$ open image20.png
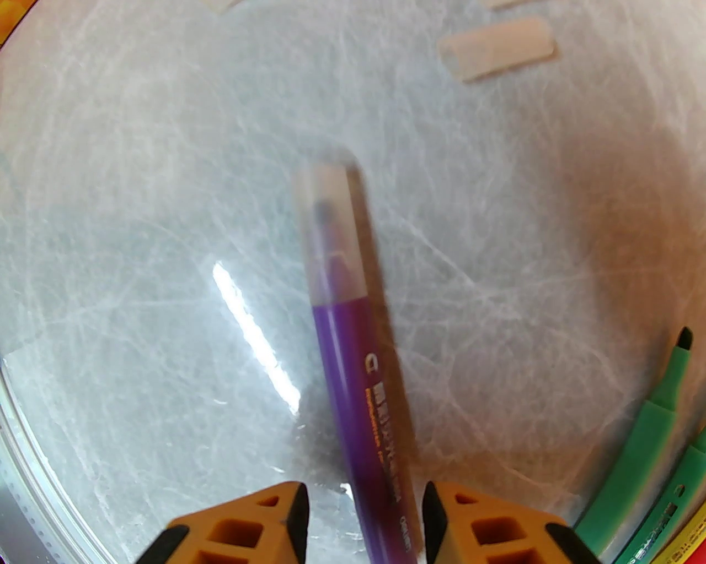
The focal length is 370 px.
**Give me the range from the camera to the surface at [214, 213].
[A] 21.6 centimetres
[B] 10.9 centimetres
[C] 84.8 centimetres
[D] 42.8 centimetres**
B

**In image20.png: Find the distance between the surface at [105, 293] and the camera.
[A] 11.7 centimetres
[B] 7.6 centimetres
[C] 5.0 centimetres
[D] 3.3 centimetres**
A

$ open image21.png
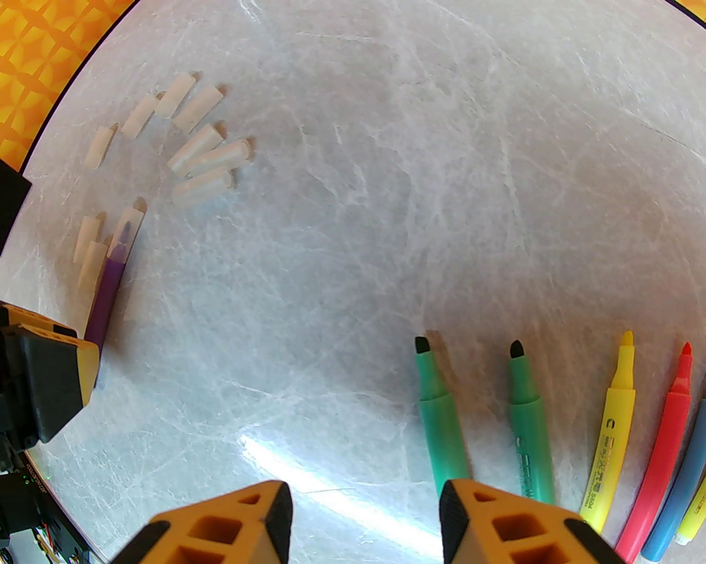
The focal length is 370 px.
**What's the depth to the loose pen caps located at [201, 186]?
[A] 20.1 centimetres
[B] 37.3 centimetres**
A

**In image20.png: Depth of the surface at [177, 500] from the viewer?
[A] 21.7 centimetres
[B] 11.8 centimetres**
B

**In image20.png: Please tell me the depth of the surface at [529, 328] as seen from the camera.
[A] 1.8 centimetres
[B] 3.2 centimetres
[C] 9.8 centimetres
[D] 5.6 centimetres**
C

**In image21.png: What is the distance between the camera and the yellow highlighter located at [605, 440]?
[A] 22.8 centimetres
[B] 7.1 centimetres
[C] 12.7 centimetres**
C

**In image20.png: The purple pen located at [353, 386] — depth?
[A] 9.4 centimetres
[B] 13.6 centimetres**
A

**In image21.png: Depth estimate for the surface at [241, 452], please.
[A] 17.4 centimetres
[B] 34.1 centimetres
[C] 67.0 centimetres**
A

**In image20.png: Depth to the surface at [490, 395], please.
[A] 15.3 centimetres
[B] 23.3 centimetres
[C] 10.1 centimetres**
C

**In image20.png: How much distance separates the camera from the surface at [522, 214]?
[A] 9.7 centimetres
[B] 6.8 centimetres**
A

